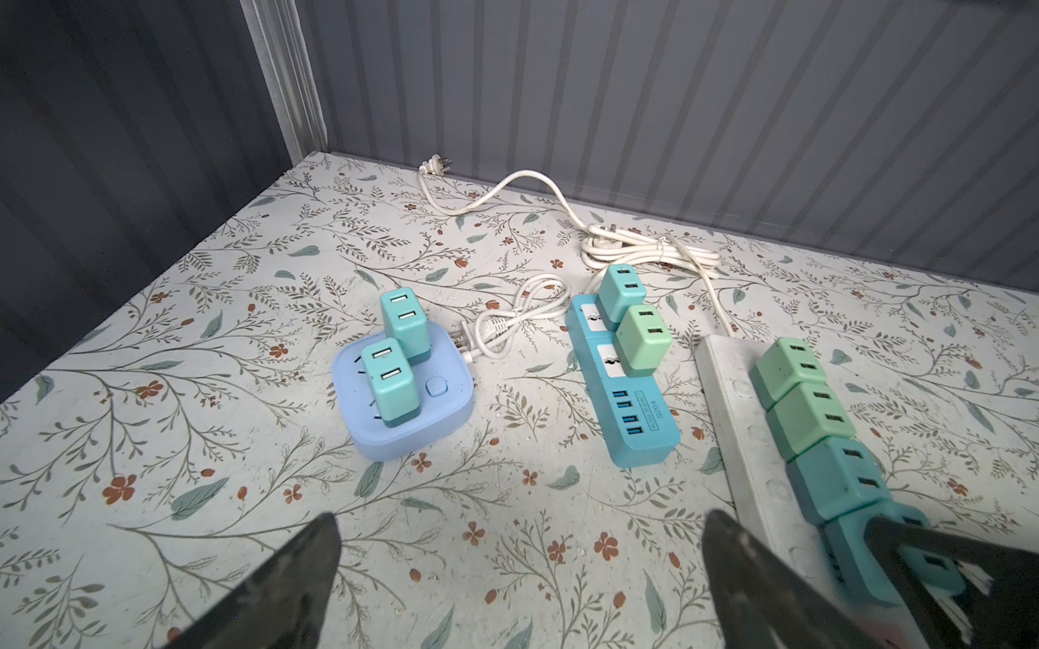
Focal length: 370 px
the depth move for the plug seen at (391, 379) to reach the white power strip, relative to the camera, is farther
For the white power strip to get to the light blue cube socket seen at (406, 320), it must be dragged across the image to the left.
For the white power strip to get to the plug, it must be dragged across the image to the left.
